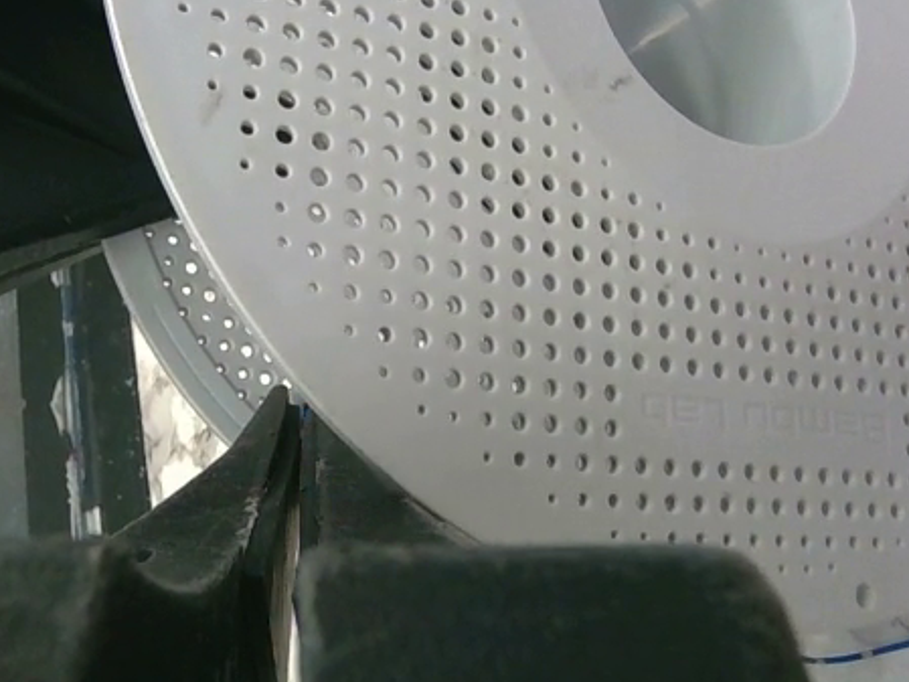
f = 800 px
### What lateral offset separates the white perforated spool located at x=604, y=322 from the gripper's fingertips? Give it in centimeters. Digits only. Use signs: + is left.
-4.2

